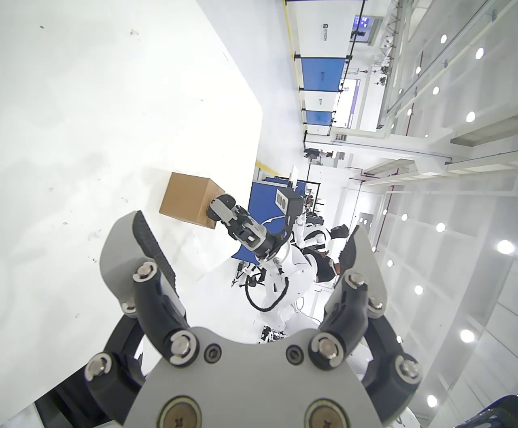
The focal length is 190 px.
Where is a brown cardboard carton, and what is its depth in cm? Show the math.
Pixel: (187, 196)
Edges: (186, 221), (198, 176)
Size in the image = sqrt((198 - 186)^2 + (221 - 176)^2) = 47 px
True size ≈ 8.3 cm
Depth = focal length * true size / size in the image = 190 * 8.3 / 47 = 33.6 cm
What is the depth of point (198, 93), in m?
0.384
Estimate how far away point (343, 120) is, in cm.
613.6
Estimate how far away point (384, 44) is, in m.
5.302
